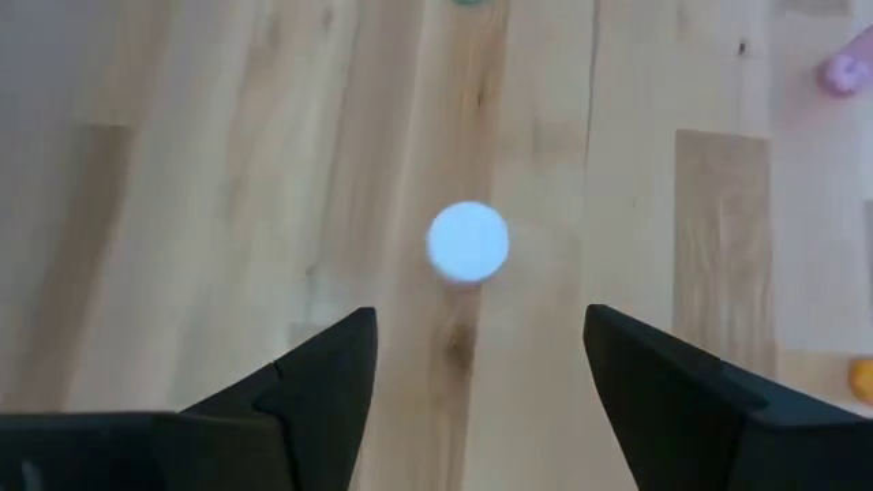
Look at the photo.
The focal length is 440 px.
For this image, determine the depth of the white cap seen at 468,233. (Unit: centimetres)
Approx. 14.7 cm.

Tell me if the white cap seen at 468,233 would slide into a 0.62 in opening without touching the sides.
No.

